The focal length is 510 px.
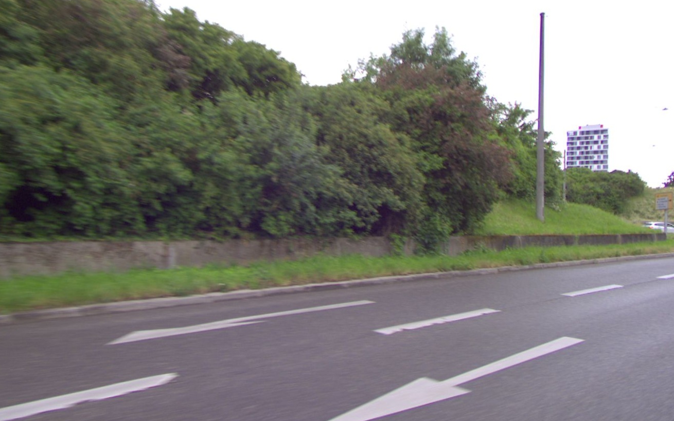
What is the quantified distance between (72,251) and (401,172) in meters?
9.26

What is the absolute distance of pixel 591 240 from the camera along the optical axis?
25.1m

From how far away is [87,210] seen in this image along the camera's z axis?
357 inches

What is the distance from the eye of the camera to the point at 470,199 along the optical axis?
752 inches

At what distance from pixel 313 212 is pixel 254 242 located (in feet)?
7.02

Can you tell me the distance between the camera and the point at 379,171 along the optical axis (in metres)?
15.0

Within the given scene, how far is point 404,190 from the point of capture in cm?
1536

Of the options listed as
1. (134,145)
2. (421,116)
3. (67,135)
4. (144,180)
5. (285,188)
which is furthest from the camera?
(421,116)

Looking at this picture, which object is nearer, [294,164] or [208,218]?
[208,218]

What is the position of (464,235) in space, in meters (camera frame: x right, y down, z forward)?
(4.36, 0.84, 18.29)

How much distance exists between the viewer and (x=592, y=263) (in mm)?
19006

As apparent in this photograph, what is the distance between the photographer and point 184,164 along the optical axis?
11326mm

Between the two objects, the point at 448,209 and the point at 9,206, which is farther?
the point at 448,209

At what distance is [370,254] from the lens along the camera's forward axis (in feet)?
48.7

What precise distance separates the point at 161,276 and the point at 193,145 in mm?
3739

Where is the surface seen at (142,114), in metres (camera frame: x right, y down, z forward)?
(-4.45, -2.10, 11.29)

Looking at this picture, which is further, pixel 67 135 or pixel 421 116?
pixel 421 116

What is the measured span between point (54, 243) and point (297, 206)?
232 inches

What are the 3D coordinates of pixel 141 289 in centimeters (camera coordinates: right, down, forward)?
(-318, 124, 801)

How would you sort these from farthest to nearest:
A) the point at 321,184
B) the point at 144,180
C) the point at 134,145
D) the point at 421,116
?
the point at 421,116, the point at 321,184, the point at 134,145, the point at 144,180

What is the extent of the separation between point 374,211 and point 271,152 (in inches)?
210

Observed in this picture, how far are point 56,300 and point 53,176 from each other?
260 cm

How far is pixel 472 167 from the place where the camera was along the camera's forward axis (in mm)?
17340
